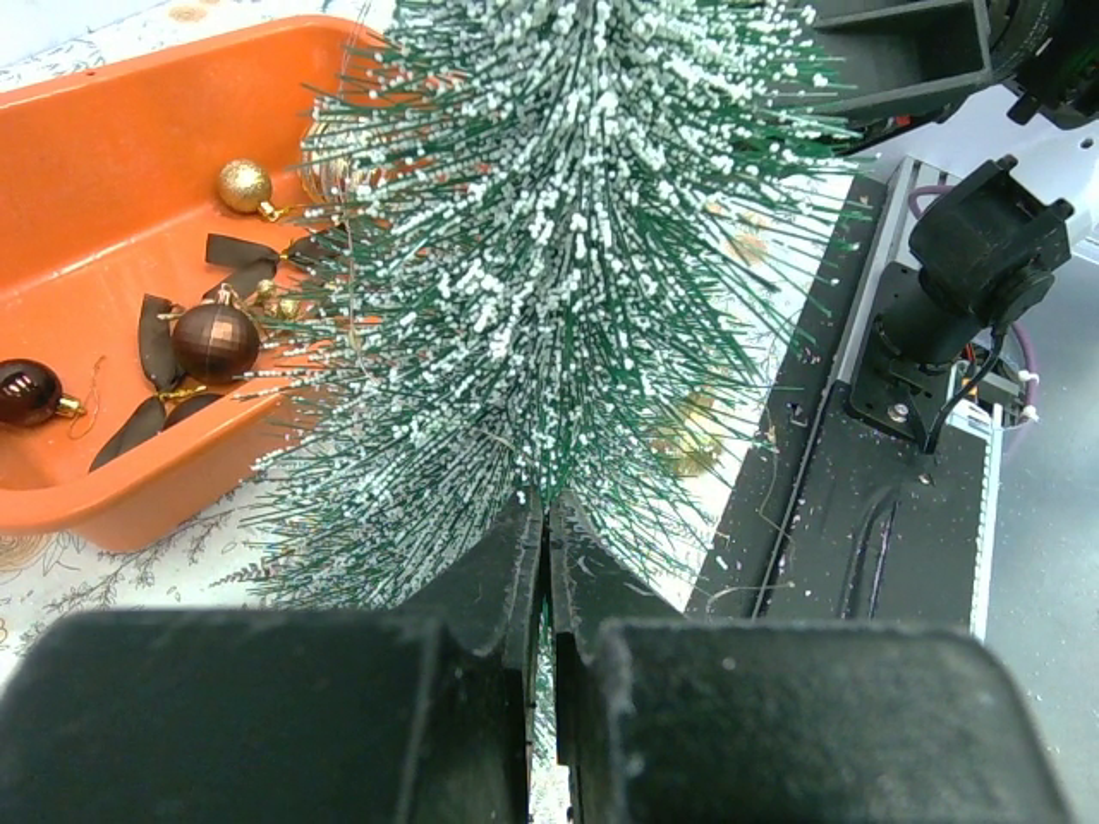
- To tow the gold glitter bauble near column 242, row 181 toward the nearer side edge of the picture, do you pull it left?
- yes
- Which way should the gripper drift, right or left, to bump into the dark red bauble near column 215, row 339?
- left
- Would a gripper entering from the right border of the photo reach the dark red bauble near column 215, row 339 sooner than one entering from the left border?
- no
